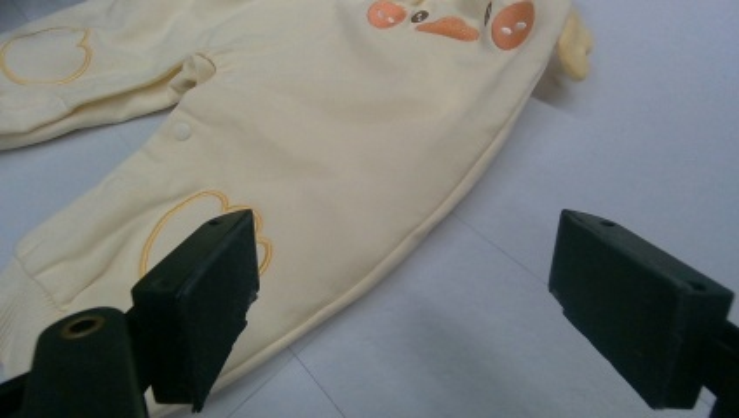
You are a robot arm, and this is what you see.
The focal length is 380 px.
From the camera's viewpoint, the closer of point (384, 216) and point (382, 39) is point (384, 216).
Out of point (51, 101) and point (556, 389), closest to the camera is point (556, 389).
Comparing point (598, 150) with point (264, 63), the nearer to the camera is point (598, 150).
